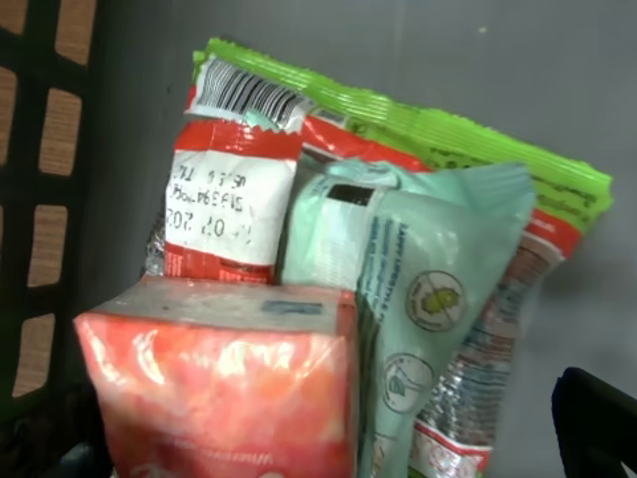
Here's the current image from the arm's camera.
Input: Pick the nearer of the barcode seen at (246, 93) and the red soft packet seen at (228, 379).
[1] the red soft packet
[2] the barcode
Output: [1] the red soft packet
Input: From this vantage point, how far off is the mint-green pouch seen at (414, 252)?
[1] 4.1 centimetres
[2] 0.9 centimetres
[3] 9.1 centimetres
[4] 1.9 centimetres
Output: [3] 9.1 centimetres
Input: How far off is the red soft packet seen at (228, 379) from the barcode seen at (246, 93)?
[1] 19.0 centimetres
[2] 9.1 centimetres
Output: [2] 9.1 centimetres
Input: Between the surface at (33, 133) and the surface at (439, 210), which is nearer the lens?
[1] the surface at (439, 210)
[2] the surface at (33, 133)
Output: [1] the surface at (439, 210)
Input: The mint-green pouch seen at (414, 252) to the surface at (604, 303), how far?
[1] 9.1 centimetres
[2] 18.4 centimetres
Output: [1] 9.1 centimetres
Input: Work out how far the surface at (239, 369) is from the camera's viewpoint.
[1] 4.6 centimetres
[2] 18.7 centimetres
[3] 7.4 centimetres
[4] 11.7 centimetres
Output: [3] 7.4 centimetres
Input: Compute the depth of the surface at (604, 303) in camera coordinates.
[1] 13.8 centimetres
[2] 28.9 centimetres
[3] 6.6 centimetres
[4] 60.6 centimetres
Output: [1] 13.8 centimetres
